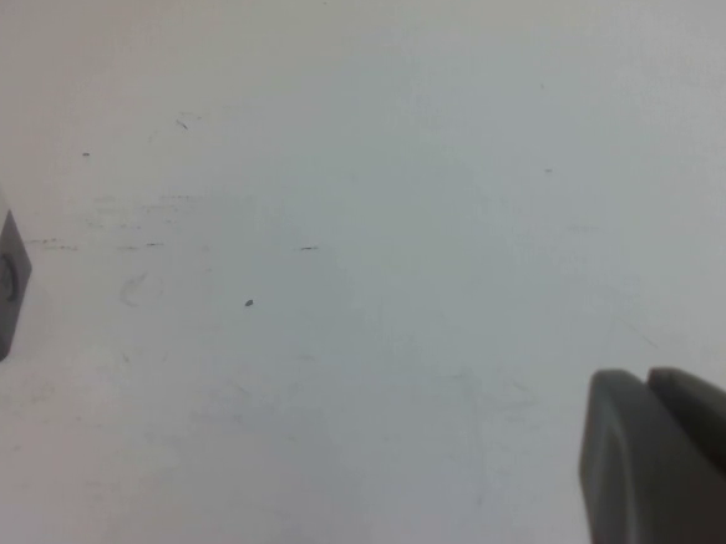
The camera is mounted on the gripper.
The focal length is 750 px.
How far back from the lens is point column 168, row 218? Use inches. around 15.6 in
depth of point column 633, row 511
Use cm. around 5.0 cm
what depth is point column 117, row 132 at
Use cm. around 47.2 cm
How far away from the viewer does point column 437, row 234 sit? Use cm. around 37.6 cm
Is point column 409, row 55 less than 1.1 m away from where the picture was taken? yes
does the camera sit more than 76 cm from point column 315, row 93 no
